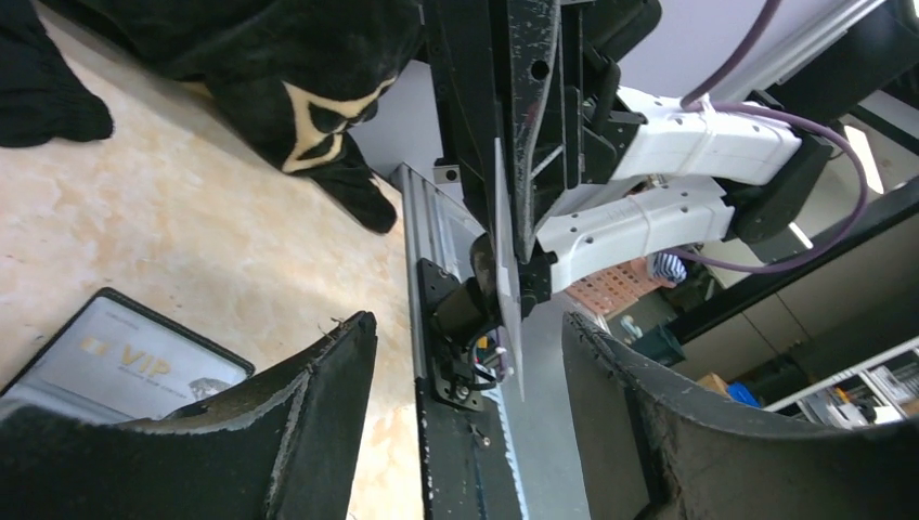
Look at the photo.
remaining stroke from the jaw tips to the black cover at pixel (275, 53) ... 12.5 in.
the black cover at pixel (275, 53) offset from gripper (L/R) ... Left 6.6 in.
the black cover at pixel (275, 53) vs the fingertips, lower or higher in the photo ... Higher.
